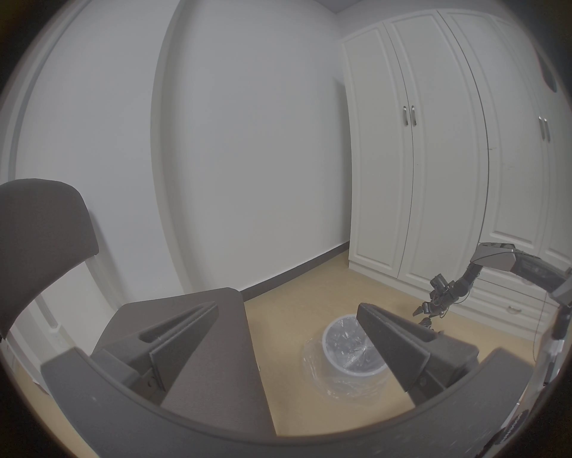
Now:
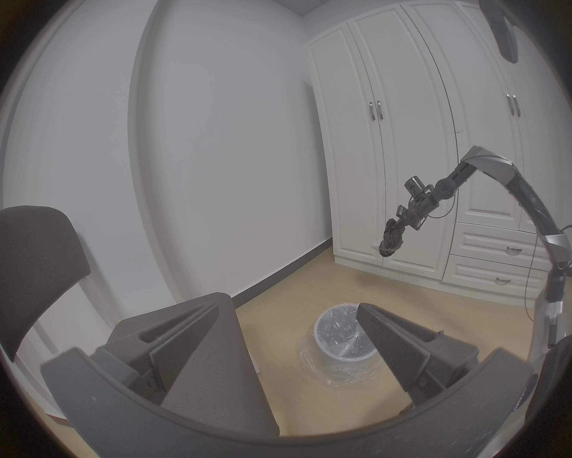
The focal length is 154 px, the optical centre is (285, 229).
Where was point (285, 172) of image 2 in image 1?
[309, 169]
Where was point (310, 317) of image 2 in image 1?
[318, 322]
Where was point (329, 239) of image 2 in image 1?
[345, 243]
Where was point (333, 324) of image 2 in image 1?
[342, 334]
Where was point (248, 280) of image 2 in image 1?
[258, 275]
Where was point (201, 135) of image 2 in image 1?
[226, 123]
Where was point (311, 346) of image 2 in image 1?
[316, 354]
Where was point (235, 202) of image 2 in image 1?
[255, 194]
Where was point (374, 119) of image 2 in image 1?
[406, 124]
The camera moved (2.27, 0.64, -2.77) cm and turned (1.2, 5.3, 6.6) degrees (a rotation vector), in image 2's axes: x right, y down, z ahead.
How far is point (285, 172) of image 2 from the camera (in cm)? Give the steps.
Same point in image 1: (309, 169)
Lens distortion: small
Without the rotation = (309, 169) rotated by (-1.2, -5.3, -6.6) degrees = (288, 172)
Parallax in x = 288 - 285 = 3 px, too small to triangulate
Depth ≈ 103.4 cm
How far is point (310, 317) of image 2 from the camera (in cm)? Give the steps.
Same point in image 1: (318, 322)
Lens distortion: too large to triangulate
Depth ≈ 76.7 cm
